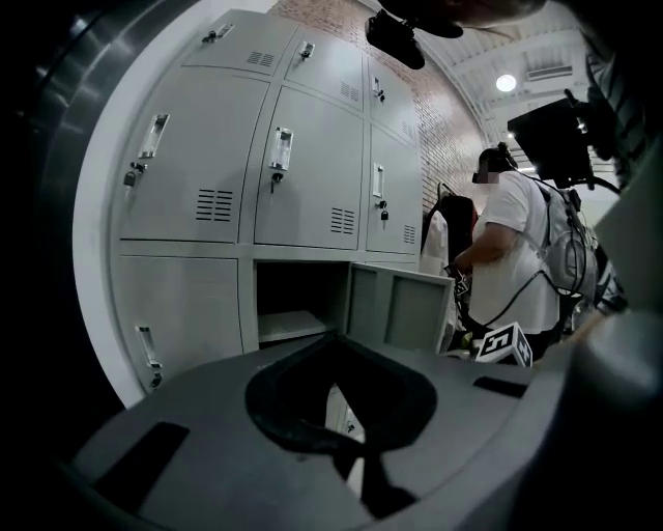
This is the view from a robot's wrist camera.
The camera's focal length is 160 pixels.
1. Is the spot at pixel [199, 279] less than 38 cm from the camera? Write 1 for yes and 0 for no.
1
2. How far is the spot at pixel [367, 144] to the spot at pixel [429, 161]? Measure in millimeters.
~1449 mm
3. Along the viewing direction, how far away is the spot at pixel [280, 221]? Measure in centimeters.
~31.4 cm
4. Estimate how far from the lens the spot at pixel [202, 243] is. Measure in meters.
~0.245 m
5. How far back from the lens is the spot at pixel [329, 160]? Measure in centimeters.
~35.0 cm
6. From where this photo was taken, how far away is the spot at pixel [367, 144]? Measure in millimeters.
~398 mm
